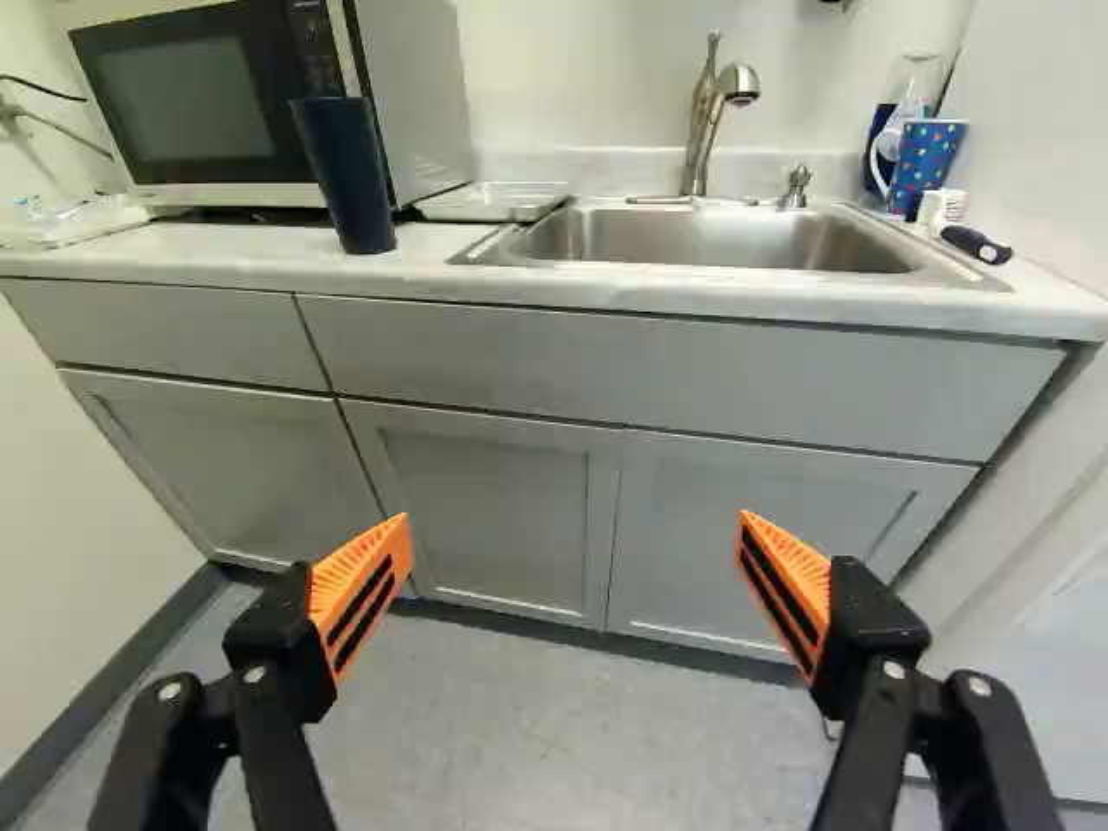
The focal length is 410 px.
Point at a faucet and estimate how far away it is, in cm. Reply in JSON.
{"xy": [708, 116], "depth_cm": 71.1}
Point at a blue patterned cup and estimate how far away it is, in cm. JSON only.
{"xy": [927, 168], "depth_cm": 67.1}
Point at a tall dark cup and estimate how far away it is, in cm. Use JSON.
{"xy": [348, 179], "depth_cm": 49.8}
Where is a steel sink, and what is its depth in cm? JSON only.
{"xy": [710, 239], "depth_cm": 82.8}
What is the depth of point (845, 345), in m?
0.45
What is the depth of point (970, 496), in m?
0.55
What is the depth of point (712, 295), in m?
0.45
